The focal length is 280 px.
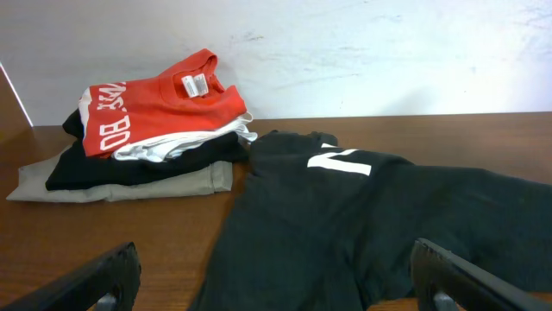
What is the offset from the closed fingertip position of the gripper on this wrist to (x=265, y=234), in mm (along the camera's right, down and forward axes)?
(-12, 55, 223)

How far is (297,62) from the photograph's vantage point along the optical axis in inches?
22.46

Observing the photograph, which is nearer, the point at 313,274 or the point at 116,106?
the point at 313,274

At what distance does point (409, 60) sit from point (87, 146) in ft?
1.935

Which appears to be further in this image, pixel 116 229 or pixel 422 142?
pixel 422 142

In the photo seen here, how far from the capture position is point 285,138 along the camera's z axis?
17.14 inches

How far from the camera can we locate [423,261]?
87 millimetres

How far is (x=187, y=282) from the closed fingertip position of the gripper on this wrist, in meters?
0.223

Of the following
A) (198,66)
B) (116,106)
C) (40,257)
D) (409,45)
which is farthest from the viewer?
(409,45)

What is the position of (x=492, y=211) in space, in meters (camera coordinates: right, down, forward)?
(0.238, 0.060, 0.305)

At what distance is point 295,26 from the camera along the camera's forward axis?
53.5cm

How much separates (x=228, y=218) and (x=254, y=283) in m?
0.095

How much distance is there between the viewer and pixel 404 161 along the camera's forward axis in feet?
1.220

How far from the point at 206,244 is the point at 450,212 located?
276 millimetres

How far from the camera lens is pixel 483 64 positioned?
0.571 m

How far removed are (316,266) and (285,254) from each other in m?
0.035

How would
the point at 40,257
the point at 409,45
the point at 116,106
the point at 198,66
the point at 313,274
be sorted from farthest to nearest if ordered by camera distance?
the point at 409,45 → the point at 198,66 → the point at 116,106 → the point at 40,257 → the point at 313,274

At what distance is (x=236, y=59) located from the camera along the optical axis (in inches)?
22.28

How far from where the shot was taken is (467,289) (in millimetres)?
68

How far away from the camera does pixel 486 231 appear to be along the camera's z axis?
293 mm

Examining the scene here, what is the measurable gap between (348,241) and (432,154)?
278mm

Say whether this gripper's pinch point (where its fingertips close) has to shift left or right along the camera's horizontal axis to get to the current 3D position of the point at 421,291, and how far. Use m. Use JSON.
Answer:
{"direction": "right", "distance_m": 0.047}

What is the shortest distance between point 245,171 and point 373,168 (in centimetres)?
19.5

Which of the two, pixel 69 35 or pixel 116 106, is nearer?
pixel 116 106

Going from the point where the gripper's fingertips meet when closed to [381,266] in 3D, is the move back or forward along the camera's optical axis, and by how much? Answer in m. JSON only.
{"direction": "forward", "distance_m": 0.179}

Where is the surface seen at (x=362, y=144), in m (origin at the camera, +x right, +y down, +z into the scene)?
(0.158, -0.021, 0.516)

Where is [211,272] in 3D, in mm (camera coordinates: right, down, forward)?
(-66, 118, 283)
